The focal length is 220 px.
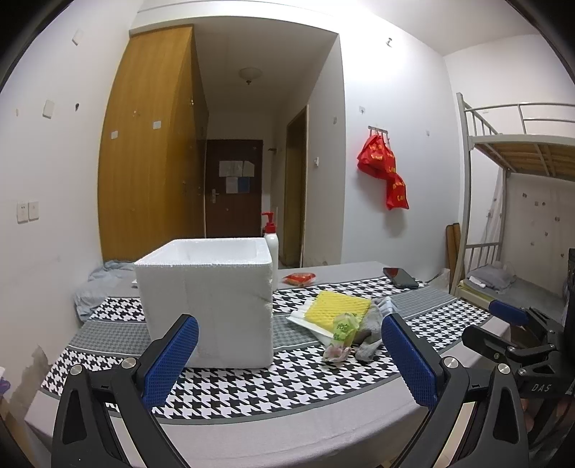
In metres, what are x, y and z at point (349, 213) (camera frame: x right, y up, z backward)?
(0.446, 0.274, -1.592)

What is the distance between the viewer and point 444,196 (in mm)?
1865

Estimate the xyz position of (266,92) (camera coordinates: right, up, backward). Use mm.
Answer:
(-334, 2349, -2680)

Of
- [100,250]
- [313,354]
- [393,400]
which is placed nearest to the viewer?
[393,400]

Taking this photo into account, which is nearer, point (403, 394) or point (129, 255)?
point (403, 394)

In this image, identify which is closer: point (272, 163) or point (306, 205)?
point (306, 205)

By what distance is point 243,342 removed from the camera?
27.2cm

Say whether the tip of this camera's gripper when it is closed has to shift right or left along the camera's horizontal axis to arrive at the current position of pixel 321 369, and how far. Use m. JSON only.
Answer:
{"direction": "right", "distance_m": 0.048}

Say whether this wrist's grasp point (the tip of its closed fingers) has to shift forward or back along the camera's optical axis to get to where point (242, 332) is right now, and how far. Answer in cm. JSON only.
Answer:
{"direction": "forward", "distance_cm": 13.8}

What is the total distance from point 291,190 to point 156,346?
3.035 m

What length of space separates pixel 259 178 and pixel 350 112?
2714mm

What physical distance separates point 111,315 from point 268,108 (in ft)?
13.017

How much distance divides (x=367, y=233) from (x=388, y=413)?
1.596 metres

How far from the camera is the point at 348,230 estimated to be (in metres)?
1.621

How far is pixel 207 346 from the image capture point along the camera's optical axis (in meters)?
0.265

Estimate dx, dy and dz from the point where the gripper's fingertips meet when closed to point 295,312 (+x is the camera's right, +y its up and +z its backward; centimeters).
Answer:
(1.4, -8.8, -29.5)

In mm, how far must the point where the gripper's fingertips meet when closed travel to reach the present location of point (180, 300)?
177

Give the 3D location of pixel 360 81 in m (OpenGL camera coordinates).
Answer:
(0.589, 1.393, -1.364)

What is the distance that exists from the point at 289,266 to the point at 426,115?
2.634 meters

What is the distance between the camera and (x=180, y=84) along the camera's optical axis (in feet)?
3.970

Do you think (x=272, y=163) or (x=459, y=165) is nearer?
(x=459, y=165)

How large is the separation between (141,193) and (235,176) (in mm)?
2698

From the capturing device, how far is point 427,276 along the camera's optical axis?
2.010 metres

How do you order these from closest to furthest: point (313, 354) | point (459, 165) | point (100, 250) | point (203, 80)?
1. point (313, 354)
2. point (100, 250)
3. point (459, 165)
4. point (203, 80)

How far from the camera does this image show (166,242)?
55.12 inches

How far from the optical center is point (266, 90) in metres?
2.591

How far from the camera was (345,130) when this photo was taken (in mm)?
1445
